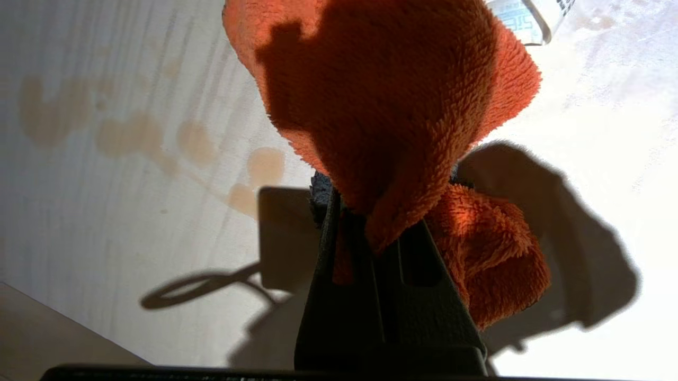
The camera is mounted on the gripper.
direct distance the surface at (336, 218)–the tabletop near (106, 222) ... 16.0 cm.
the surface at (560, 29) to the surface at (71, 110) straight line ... 22.7 cm.
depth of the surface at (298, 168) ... 16.0 cm.
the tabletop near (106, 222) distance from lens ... 19.3 cm.
